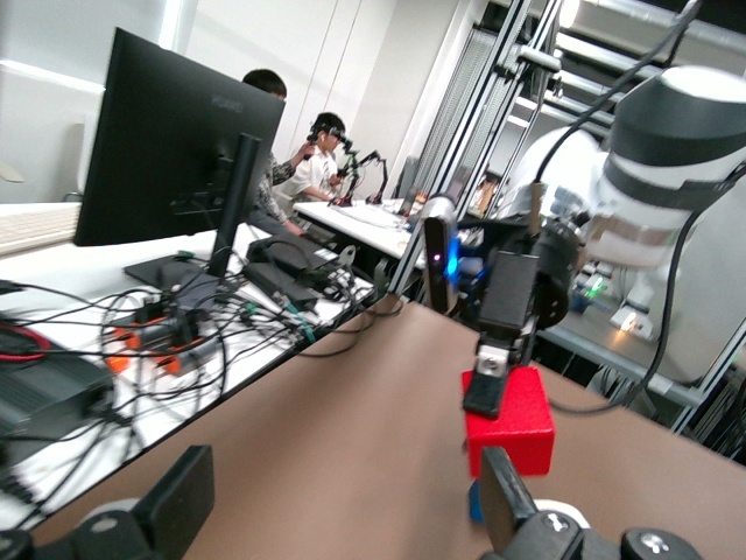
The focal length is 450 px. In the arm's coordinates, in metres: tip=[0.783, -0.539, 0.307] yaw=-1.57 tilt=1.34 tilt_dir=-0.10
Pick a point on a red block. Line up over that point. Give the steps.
Red block: pixel (521, 428)
Going straight down, the gripper lands: below the image
Gap right in the image ≈ 0.136 m
Gap up in the image ≈ 0.130 m
Image right, in the arm's axes = (cos(yaw), sin(yaw)) = (cos(-1.57), sin(-1.57)) = (0.001, -1.000)
Image up, in the arm's axes = (-sin(yaw), cos(yaw)) = (1.000, 0.001)
Move = gap right × image right + gap up × image up = 0.136 × (0.001, -1.000) + 0.130 × (1.000, 0.001) = (0.130, -0.136) m
Target = tip + move = (0.783, -0.539) + (0.130, -0.136) = (0.913, -0.675) m
Length of the move = √(0.130² + (-0.136)²) = 0.188 m
Lined up before moving (within 0.02 m)? 0.188 ≥ 0.02, so no
